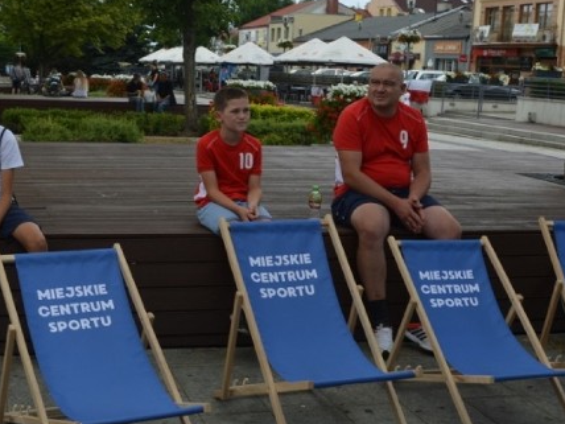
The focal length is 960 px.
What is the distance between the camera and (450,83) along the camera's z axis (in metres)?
42.0

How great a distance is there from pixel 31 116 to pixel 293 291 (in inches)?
631

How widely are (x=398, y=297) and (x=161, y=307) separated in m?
1.67

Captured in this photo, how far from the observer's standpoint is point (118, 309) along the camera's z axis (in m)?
4.63

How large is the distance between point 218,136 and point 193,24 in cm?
1874

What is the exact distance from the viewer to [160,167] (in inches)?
404

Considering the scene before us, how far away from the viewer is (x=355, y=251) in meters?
6.50

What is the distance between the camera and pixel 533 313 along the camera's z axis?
23.1 feet

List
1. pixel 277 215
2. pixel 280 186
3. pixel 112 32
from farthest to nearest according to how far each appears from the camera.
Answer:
pixel 112 32, pixel 280 186, pixel 277 215

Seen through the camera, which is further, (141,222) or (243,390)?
(141,222)

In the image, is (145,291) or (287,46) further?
(287,46)

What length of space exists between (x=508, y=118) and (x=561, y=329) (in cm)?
3122

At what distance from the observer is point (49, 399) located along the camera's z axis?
5.16m

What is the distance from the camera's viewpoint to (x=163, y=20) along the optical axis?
24.7 metres

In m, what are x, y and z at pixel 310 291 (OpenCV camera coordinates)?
(0.15, 0.43, 5.22)

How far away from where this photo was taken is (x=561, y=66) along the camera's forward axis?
6337 centimetres

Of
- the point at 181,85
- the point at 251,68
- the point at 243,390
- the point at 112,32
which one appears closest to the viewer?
the point at 243,390

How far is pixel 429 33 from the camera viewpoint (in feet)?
263

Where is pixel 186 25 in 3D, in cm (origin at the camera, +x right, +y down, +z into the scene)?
(-240, -465, 2442)

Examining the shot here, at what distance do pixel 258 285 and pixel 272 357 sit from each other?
507mm

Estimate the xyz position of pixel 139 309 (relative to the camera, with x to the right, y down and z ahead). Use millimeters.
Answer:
(-696, 474, 4642)

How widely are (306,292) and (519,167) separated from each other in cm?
793

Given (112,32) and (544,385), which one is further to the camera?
(112,32)
